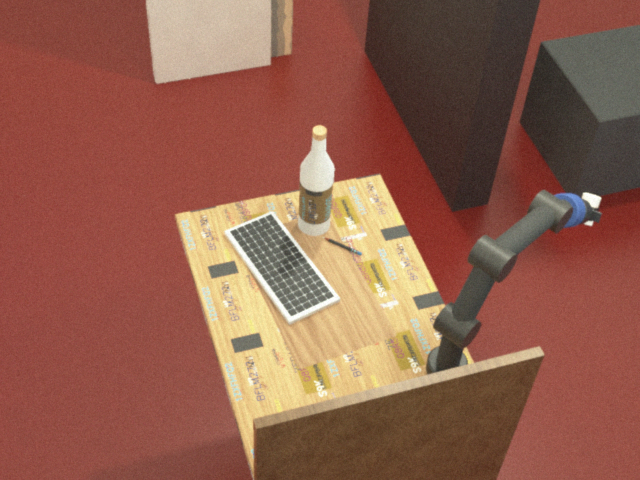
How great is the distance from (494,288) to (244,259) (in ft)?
3.81

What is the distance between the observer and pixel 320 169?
2152mm

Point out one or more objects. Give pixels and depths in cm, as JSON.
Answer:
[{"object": "bottle", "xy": [316, 187], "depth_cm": 217.9}]

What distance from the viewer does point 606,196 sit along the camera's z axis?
342.2cm

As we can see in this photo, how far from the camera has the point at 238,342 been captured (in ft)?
6.87

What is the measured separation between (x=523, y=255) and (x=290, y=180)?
834 millimetres

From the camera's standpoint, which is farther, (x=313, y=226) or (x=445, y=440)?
(x=313, y=226)

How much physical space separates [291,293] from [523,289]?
1.20 metres

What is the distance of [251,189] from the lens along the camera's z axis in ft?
11.04

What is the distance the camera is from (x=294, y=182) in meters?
3.40

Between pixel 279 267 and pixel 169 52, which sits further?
pixel 169 52

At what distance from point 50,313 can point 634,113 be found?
1.94 meters

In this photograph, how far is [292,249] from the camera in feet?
7.38

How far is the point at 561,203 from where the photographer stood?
2.03 meters

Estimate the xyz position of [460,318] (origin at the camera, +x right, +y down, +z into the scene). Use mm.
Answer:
(275, 154, 1917)

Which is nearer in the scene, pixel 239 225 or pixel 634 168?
pixel 239 225

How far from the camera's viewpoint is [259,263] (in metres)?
2.22

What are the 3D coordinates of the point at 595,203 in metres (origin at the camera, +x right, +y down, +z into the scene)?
(0.630, -0.083, 2.237)
